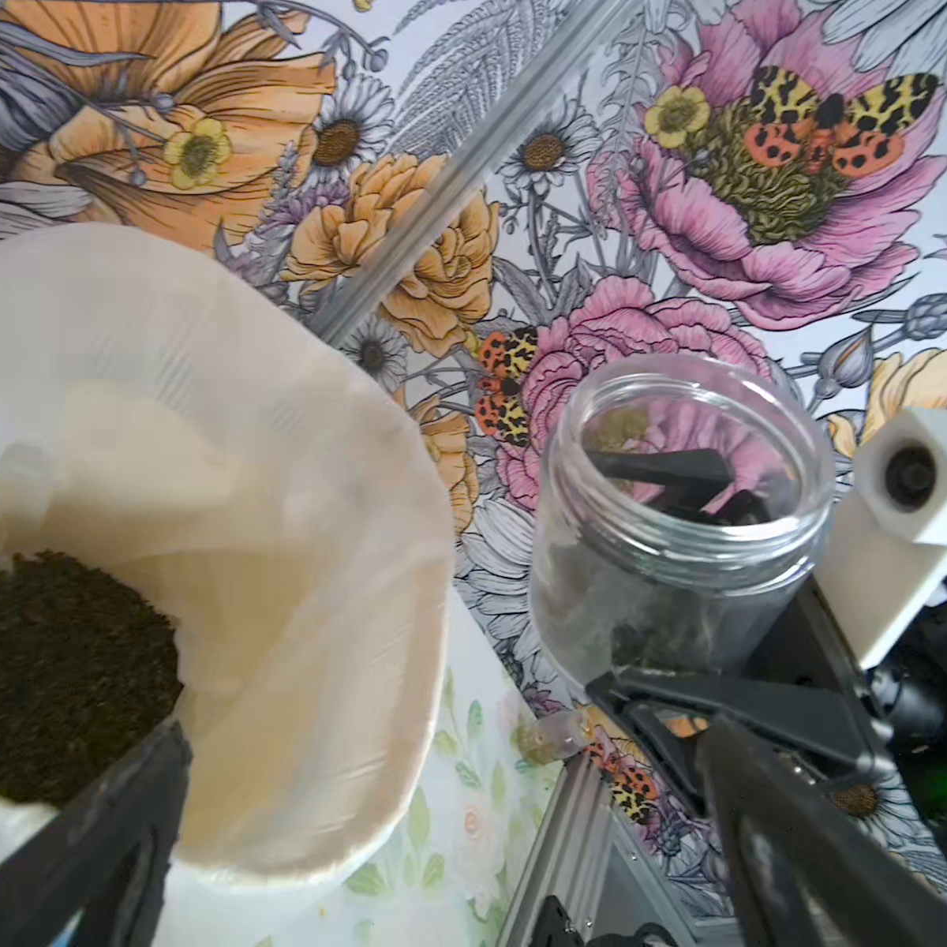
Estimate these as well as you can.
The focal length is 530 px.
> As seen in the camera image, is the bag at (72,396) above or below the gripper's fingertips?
In the camera image, the bag at (72,396) is above the gripper's fingertips.
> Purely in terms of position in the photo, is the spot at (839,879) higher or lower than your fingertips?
The spot at (839,879) is lower in the photo.
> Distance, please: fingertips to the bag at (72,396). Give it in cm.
Something like 29.7 cm.
